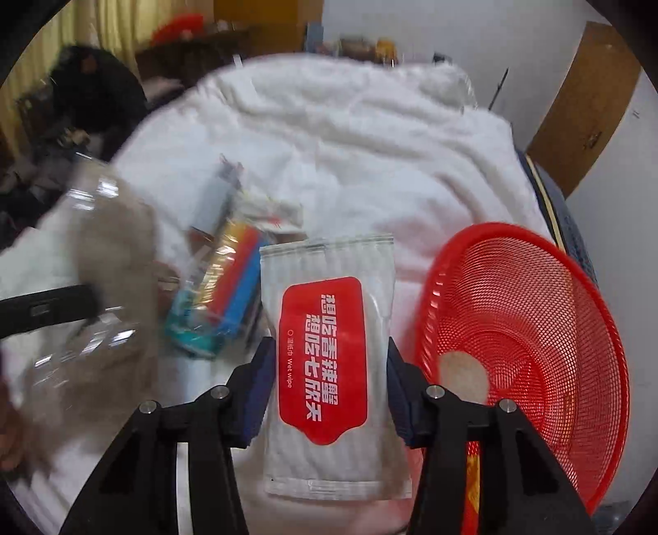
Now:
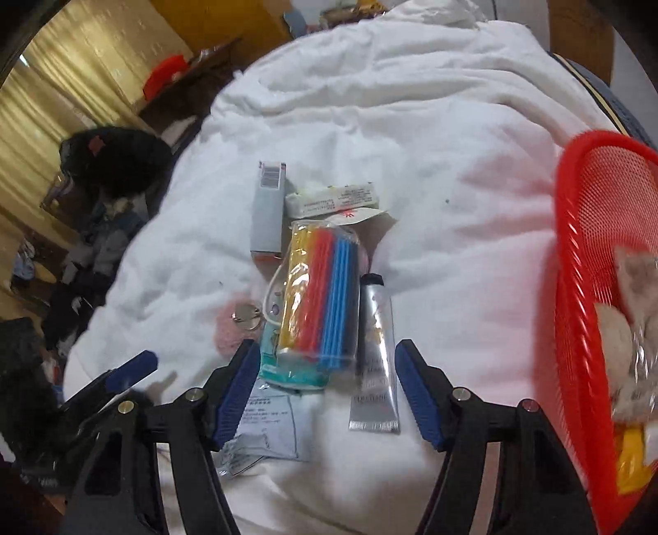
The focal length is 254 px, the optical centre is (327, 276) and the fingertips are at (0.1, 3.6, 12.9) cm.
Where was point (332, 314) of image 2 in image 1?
[240, 292]
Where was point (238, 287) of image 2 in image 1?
[167, 252]
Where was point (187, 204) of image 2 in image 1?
[142, 166]
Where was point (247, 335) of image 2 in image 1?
[163, 294]
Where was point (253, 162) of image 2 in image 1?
[215, 151]
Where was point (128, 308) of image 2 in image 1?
[61, 239]
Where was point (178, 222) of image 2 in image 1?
[128, 180]
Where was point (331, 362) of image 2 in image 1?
[230, 328]
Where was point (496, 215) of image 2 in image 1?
[393, 262]
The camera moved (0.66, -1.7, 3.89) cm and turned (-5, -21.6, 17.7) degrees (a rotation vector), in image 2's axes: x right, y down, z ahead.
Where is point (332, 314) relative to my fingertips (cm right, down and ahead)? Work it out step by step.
Match in image 1: (240, 292)
Lens distortion: small
With the camera's turn undone = (240, 292) rotated by (5, 21.6, -17.7) degrees = (343, 280)
Parallax in y = 280 - 314 = -34 px
Pixels from centre = 280 - 276 = 4 px
Depth = (focal length · move down - pixels from centre · move ahead) / parallax = (254 · (-1.7) - 4 · 3.89) / (-34) = (-431.8 - 15.56) / (-34) = -447.36 / (-34) = 13.2 cm
Right of the camera = (x - centre x) · depth / focal length = (332 - 327) · 13.2 / 254 = 0.3 cm
Down from the camera = (y - centre y) · depth / focal length = (314 - 276) · 13.2 / 254 = 2.0 cm
Offset = (right, down, depth) - fingertips = (0.3, 2.0, 13.2) - (0.1, 3.6, 12.9) = (0.2, -1.6, 0.3) cm
Would the fingertips close on that exact spot? maybe
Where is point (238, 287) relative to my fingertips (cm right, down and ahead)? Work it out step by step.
Match in image 1: (167, 252)
Lens distortion: too large to triangulate
Estimated depth ≈ 22.3 cm
Right of the camera ≈ -8.2 cm
Down from the camera ≈ 0.9 cm
Offset = (right, down, depth) - fingertips = (-8.2, 0.9, 22.3) - (0.1, 3.6, 12.9) = (-8.3, -2.7, 9.4) cm
Would the fingertips close on that exact spot? no
